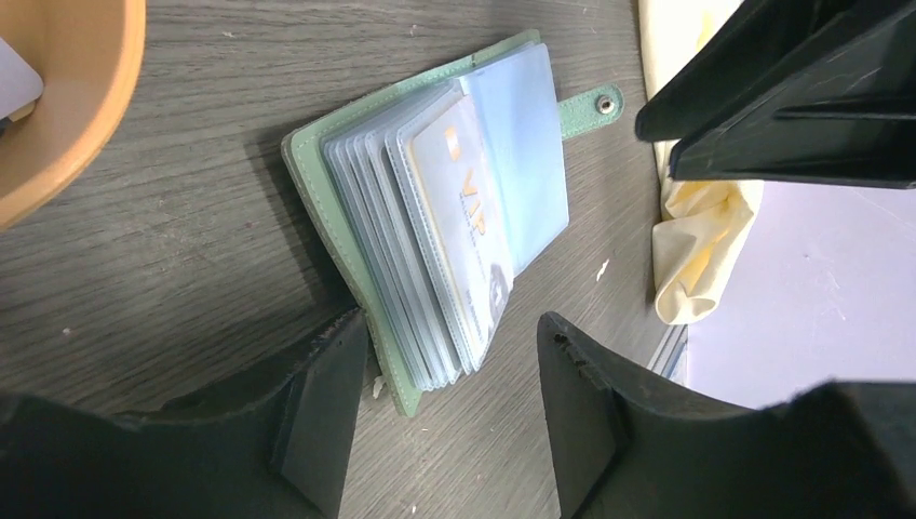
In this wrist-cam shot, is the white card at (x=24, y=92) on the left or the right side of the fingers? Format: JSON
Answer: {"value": "left"}
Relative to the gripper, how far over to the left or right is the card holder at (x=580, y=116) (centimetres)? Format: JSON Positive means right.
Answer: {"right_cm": 7.0}
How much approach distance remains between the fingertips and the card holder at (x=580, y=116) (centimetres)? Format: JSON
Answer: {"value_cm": 14.5}
